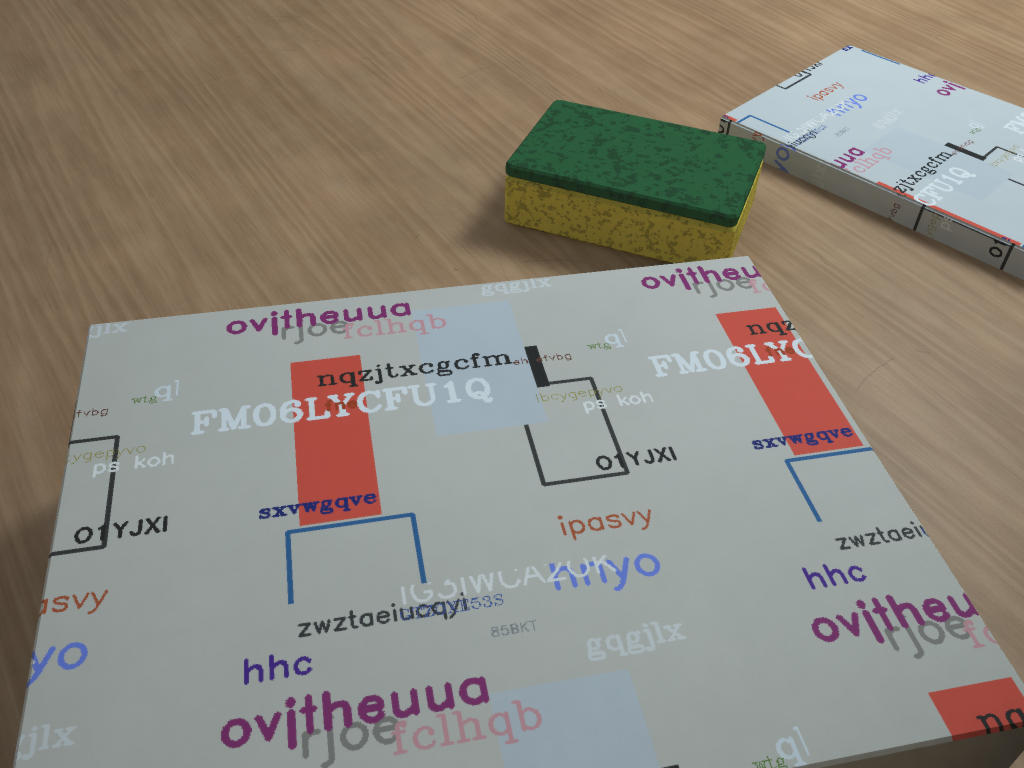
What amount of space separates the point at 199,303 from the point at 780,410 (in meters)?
0.237

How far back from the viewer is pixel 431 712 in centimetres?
19.5

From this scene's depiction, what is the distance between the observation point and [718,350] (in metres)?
0.278

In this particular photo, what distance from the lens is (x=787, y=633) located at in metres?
0.210

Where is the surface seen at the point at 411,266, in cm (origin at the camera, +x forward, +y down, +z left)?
(40.6, -5.0, 4.3)

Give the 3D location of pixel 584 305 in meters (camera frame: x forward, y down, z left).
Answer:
(0.292, -0.024, -0.022)

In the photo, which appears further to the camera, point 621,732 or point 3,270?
point 3,270

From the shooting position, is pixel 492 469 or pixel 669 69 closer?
pixel 492 469

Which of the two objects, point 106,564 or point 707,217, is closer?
point 106,564

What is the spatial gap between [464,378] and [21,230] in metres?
0.259

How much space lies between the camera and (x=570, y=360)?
0.897 feet

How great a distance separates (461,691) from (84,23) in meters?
0.526

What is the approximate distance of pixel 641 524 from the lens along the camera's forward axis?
0.759 feet

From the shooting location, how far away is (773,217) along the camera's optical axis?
0.440 metres

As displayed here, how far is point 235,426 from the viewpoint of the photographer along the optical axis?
9.89 inches

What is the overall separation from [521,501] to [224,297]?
0.203 metres

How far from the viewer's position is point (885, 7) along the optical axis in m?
0.621
